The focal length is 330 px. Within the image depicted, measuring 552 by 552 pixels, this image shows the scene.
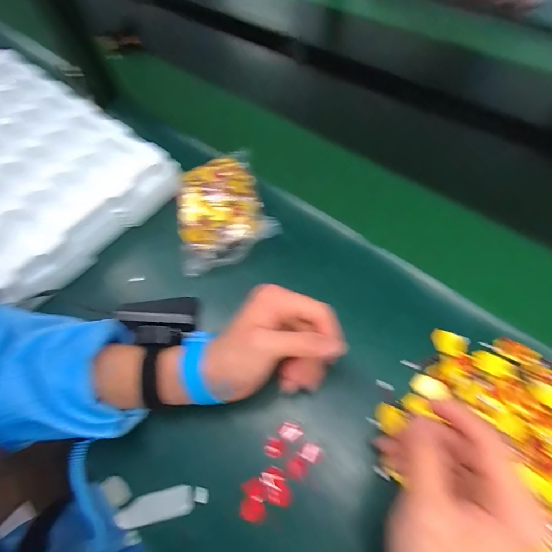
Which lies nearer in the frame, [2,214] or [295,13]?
[2,214]

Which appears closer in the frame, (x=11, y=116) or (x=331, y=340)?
(x=331, y=340)

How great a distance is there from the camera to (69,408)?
0.268 meters

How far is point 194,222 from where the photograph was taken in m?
0.397

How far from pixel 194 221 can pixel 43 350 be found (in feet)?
0.661

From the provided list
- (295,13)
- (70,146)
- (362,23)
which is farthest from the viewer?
(295,13)

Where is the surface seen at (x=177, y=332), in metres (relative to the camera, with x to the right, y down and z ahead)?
(-0.086, 0.049, 0.284)

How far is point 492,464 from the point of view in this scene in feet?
0.631

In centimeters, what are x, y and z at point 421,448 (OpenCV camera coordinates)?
(9.6, 11.3, 21.5)

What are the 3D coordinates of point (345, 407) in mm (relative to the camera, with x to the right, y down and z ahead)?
(72, 136, 337)

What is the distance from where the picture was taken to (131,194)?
1.319 feet

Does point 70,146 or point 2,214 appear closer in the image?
point 2,214

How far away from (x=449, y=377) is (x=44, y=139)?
0.587 m

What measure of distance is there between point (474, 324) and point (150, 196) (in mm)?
403

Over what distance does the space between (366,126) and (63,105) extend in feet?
1.554

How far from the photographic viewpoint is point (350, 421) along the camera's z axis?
0.327 m

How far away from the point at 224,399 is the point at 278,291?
0.101 metres

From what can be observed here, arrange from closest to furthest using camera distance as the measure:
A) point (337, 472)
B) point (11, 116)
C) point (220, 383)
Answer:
1. point (220, 383)
2. point (337, 472)
3. point (11, 116)

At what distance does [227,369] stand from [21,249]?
31.6 cm

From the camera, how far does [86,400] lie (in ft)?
0.901

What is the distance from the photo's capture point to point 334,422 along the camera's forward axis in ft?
1.093

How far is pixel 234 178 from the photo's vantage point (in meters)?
0.419

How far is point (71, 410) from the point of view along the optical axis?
0.268m
